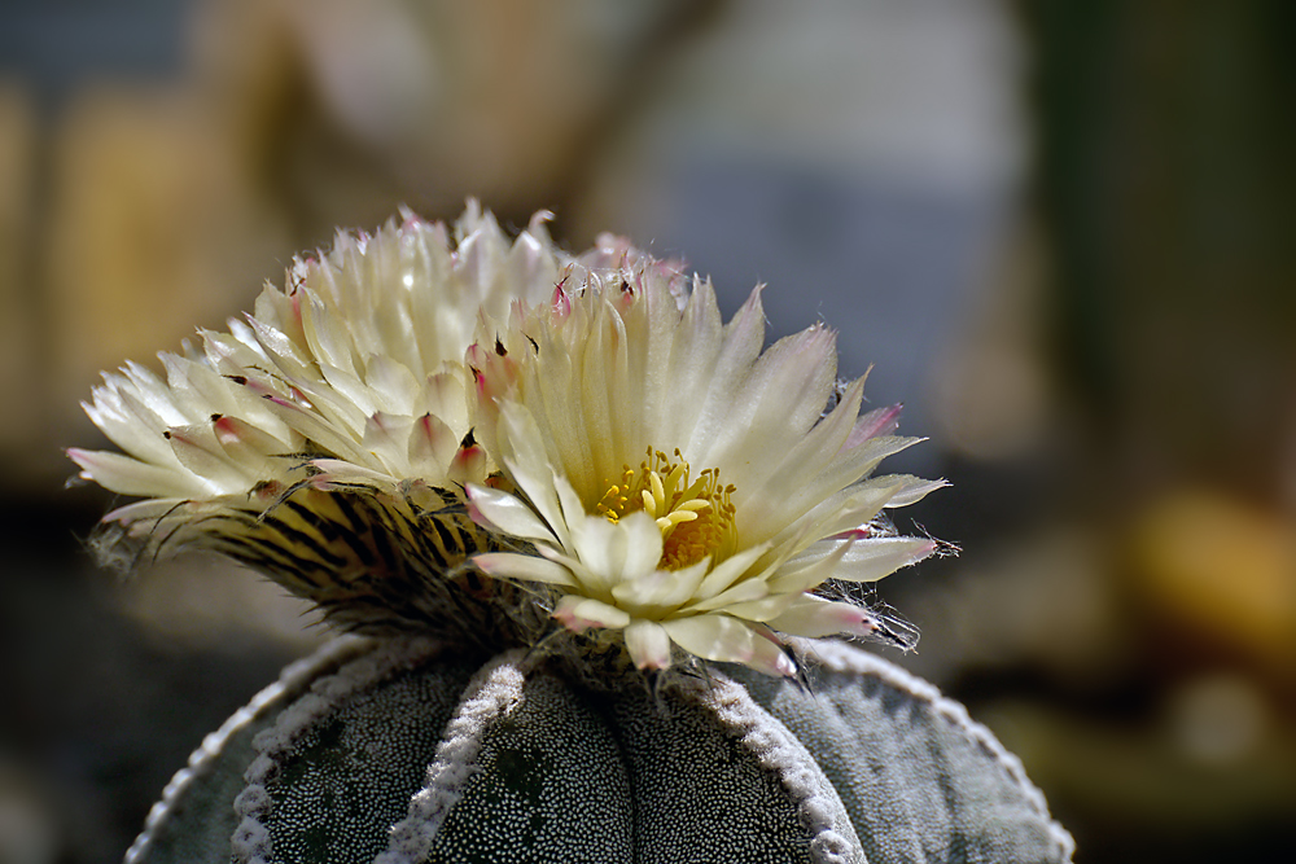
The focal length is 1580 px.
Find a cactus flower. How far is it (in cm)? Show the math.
Location: (686, 466)
Edges: (484, 334), (884, 626)
Size in the image = sqrt((884 - 484)^2 + (626 - 334)^2) = 495 px
Real size ≈ 5.0 cm
Distance = focal length * real size / size in the image = 1580 * 5.0 / 495 = 16.0 cm
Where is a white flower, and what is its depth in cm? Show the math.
Location: (325, 416)
Edges: (131, 552), (551, 245)
Size in the image = sqrt((551 - 131)^2 + (552 - 245)^2) = 520 px
Real size ≈ 5.5 cm
Distance = focal length * real size / size in the image = 1580 * 5.5 / 520 = 16.7 cm
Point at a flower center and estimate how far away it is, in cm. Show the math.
Location: (677, 508)
Edges: (622, 474), (735, 544)
Size in the image = sqrt((735 - 622)^2 + (544 - 474)^2) = 133 px
Real size ≈ 1.4 cm
Distance = focal length * real size / size in the image = 1580 * 1.4 / 133 = 16.6 cm
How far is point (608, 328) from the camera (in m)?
0.159
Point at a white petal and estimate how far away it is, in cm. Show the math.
Location: (822, 618)
Edges: (766, 622), (872, 619)
Size in the image = sqrt((872 - 766)^2 + (622 - 619)^2) = 106 px
Real size ≈ 1.0 cm
Distance = focal length * real size / size in the image = 1580 * 1.0 / 106 = 14.9 cm
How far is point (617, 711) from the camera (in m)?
0.172
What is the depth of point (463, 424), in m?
0.158
